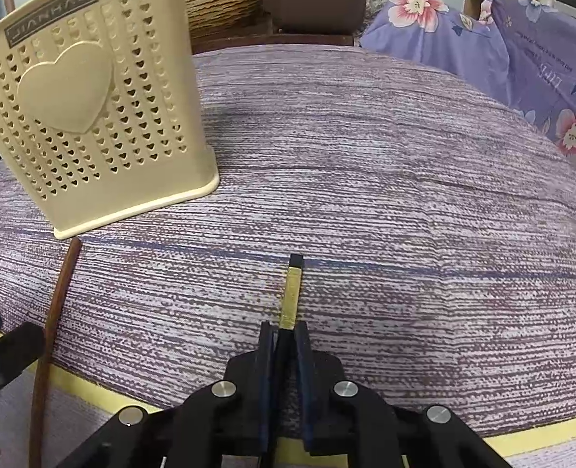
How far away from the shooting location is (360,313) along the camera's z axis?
13.3 centimetres

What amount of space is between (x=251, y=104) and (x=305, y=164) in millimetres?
117

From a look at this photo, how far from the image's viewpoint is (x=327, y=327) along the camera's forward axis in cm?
12.9

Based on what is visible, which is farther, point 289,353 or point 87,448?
point 289,353

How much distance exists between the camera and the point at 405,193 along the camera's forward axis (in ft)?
0.603

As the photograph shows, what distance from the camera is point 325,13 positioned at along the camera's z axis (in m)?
0.502

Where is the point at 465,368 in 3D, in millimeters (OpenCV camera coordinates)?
(81, 59, 109)

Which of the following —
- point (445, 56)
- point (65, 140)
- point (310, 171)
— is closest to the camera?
point (65, 140)

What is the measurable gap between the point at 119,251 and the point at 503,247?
0.235 metres

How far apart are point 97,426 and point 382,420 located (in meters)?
0.123

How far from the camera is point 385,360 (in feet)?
0.383

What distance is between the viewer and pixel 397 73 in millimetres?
336

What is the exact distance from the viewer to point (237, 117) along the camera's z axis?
26.2cm

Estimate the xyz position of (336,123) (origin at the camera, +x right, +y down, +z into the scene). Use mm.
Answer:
(42, -96, 245)

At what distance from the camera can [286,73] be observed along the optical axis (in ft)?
1.107

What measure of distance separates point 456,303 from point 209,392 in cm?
12.2

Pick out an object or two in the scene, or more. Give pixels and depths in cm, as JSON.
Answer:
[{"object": "brown chopstick", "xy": [58, 290], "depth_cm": 14.0}]

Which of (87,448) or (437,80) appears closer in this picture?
(87,448)
